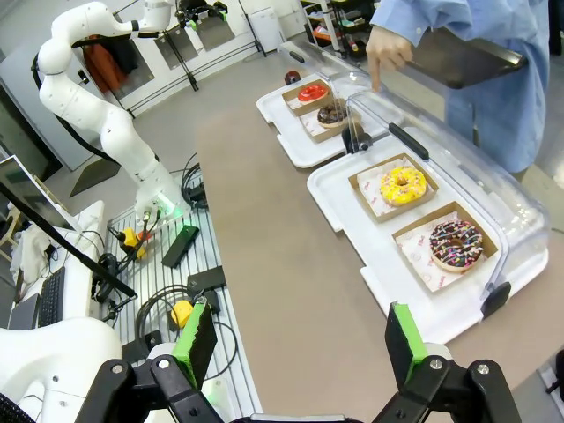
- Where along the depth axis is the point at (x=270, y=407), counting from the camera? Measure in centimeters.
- The depth is 44.3 cm.
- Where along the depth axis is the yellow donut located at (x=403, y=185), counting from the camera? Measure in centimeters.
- The depth is 61.5 cm.
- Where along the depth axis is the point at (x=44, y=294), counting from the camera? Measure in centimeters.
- The depth is 93.4 cm.
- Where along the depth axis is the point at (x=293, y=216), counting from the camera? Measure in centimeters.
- The depth is 68.6 cm.
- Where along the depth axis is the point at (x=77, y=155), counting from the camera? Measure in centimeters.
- The depth is 367.4 cm.
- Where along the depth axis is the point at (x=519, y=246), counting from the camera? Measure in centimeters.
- The depth is 31.1 cm.
